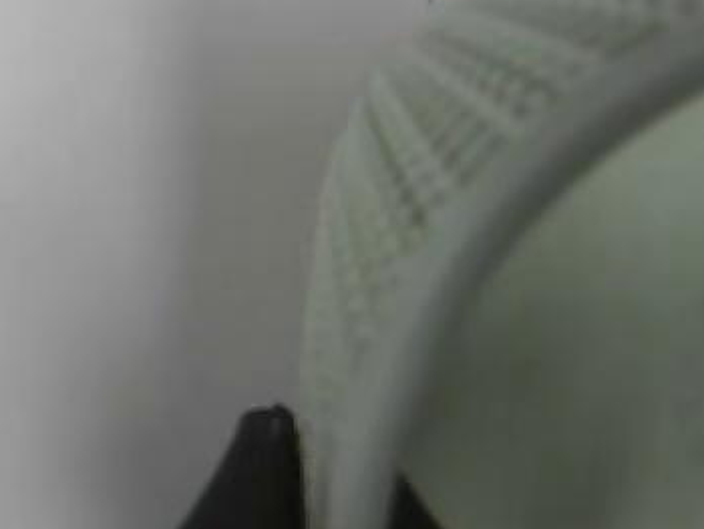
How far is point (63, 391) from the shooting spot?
0.666ft

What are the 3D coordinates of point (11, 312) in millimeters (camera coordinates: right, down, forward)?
(-69, 10, 196)

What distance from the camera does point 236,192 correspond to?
19.3cm

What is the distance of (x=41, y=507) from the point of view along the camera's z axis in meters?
0.212

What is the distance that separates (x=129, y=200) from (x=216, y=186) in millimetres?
17

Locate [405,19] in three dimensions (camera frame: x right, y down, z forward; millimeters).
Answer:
(10, -46, 186)

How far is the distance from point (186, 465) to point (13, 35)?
9.6 cm

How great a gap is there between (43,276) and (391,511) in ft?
0.398

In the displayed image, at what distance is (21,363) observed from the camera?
200 millimetres

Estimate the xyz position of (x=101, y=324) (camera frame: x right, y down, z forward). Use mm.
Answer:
(-51, 12, 199)

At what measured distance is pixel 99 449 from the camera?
209 millimetres

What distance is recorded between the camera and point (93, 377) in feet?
0.666

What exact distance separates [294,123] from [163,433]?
0.072 meters

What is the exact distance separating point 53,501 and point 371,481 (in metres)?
0.134

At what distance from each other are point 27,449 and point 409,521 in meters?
0.137

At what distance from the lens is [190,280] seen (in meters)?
0.198

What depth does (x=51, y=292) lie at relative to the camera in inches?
7.69

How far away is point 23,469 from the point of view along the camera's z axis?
20.8 cm
